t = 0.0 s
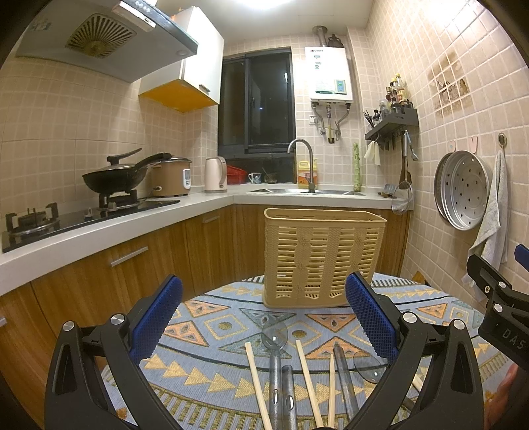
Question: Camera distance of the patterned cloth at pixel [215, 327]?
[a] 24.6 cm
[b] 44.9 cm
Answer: a

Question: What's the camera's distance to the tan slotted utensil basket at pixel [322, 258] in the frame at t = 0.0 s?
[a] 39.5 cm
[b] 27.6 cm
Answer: b

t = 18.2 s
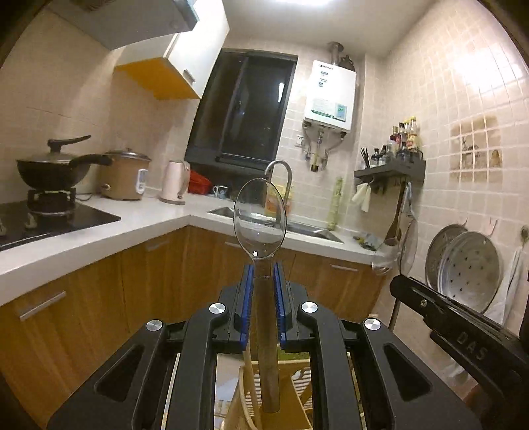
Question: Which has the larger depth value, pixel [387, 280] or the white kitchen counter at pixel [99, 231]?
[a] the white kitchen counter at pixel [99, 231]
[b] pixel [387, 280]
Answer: b

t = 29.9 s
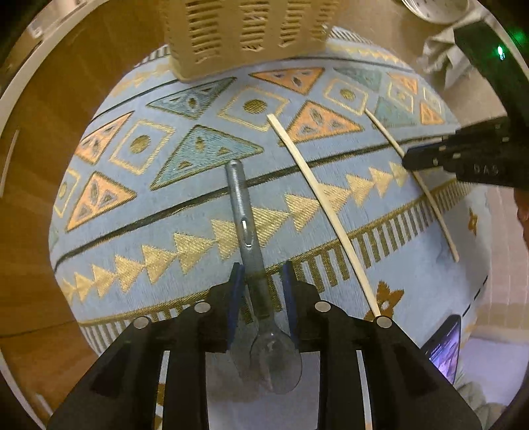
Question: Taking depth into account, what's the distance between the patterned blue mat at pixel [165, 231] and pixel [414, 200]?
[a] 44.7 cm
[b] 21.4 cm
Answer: b

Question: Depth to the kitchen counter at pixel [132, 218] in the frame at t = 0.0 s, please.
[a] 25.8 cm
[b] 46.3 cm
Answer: b

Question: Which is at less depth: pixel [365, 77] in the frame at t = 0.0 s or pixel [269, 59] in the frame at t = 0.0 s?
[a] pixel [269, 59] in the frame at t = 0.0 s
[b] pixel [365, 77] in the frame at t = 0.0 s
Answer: b

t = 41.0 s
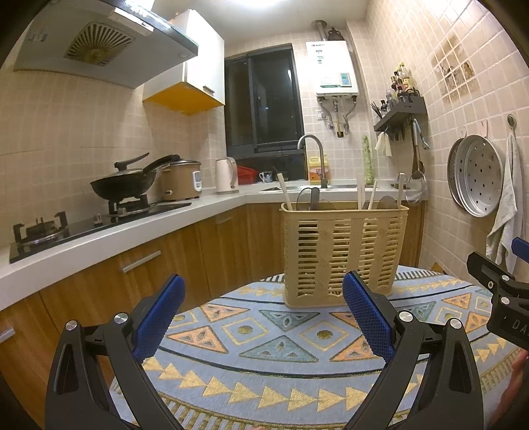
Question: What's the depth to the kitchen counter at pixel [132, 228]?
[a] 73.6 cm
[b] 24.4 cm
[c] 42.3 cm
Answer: c

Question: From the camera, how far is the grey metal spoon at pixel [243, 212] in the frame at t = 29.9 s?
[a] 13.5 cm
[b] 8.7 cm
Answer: a

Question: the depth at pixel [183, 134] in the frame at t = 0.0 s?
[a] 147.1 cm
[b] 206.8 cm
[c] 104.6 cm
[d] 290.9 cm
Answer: a

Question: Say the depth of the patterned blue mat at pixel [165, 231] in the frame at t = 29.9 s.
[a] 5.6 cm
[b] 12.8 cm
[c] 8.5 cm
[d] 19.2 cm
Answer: b

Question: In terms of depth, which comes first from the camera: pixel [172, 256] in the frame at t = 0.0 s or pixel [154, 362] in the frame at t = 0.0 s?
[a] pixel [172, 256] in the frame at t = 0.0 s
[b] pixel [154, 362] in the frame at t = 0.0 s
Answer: b

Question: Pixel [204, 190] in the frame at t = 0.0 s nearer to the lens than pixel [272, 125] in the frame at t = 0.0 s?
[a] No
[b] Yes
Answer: b

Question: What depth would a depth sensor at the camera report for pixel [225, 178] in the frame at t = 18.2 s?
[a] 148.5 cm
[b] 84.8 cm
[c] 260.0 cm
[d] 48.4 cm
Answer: a

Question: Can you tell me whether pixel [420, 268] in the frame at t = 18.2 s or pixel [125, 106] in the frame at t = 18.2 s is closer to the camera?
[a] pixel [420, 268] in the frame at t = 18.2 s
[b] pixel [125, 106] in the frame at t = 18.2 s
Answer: a

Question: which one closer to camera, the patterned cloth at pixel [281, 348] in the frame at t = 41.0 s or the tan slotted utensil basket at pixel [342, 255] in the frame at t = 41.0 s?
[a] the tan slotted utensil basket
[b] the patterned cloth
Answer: b

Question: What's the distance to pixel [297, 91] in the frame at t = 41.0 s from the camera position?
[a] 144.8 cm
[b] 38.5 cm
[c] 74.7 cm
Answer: a

